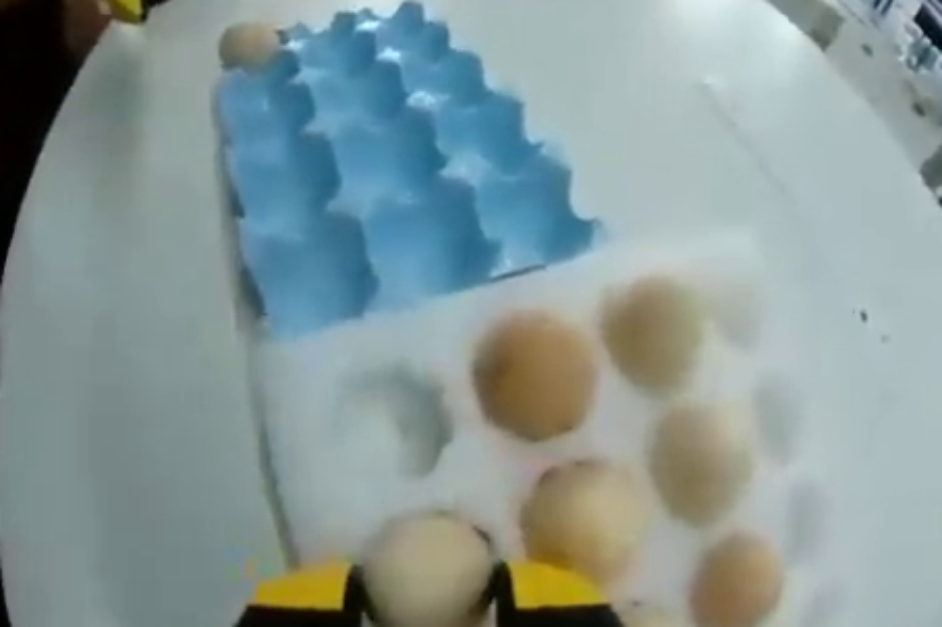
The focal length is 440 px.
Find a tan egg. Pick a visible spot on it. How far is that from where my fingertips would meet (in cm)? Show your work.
Where the fingertips would meet: pixel (465, 537), depth ≈ 12.8 cm
Tan egg: pixel (536, 368), depth ≈ 13.2 cm
Forward = object depth - fingertip depth = 13.2 - 12.8 = 0.4 cm
Right of the fingertips ≈ 2.2 cm
Down from the fingertips ≈ -5.3 cm
Distance = sqrt(forward^2 + right^2 + down^2) = sqrt(0.4^2 + 2.2^2 + (-5.3)^2) = 5.8 cm
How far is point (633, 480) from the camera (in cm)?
12.8
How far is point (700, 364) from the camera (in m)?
0.144
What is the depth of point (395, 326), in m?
0.147
